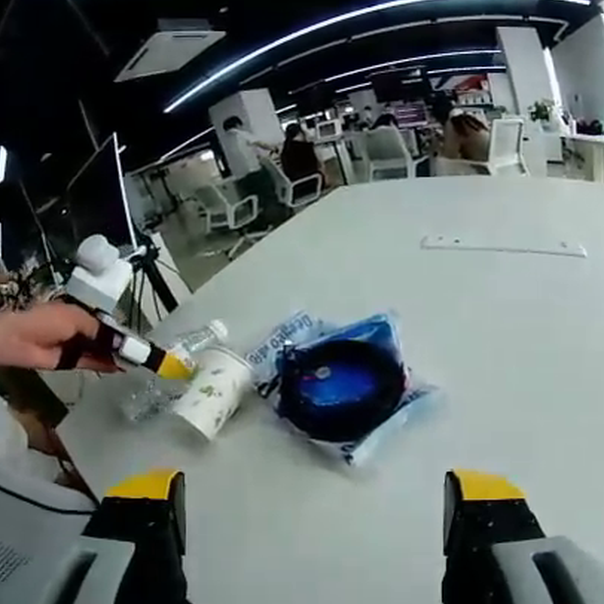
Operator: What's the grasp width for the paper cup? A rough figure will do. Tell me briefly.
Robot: About 52 mm across.
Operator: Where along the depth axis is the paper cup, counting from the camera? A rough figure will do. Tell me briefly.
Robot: Looks like 286 mm.
